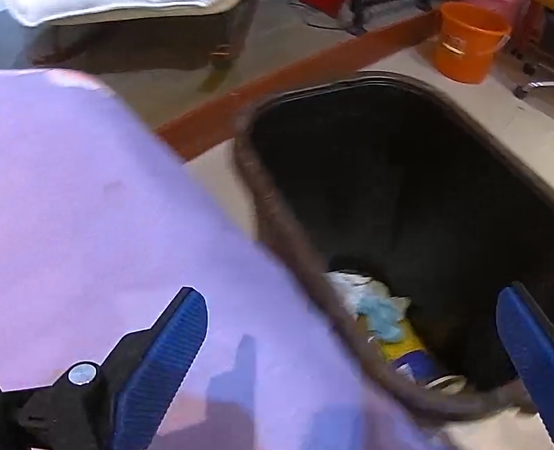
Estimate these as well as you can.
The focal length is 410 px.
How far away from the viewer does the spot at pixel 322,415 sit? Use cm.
Approximately 14.2 cm.

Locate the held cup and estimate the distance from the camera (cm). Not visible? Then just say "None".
None

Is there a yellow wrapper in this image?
yes

